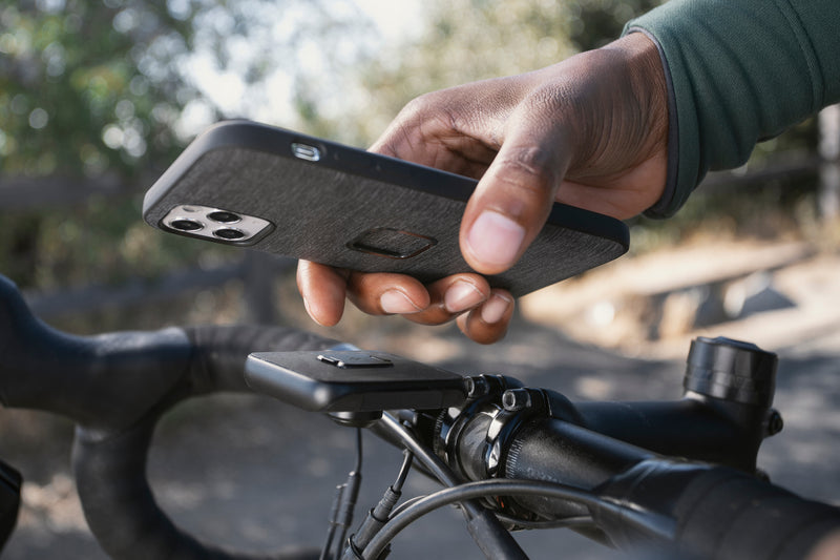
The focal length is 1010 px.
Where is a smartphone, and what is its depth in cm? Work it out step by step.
Position in the image: (353, 209)
Edges: (164, 175), (617, 255)
Span in pixels = √((617 - 164)² + (255 - 175)²) = 460 px
Physical span ≈ 14.2 cm
Distance from the camera = focal length × physical span / span in pixels = 1010 × 14.2 / 460 = 31.2 cm
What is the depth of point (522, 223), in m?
0.323
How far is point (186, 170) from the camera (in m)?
0.274
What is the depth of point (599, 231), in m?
0.343
